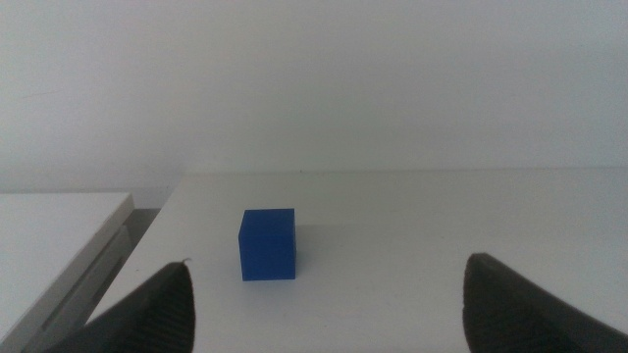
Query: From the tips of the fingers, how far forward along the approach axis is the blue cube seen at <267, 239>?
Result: approx. 25.7 cm
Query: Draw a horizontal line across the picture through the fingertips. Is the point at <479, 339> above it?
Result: no
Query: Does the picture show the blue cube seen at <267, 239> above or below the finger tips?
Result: above
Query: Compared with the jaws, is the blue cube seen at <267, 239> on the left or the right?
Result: left
